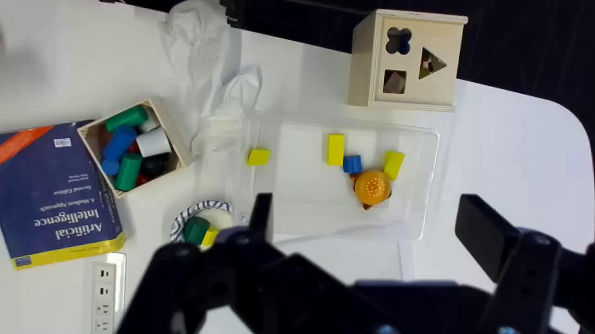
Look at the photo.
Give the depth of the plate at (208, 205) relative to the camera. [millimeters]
I'd estimate 644 millimeters.
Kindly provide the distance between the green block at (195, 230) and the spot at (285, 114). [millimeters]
approx 268 millimeters
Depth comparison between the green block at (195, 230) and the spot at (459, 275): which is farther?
The spot at (459, 275), it's more distant.
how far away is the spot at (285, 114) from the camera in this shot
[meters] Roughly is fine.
Approximately 0.64 meters.
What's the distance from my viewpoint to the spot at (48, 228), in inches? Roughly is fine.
That's 24 inches.
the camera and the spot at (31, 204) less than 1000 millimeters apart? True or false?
true
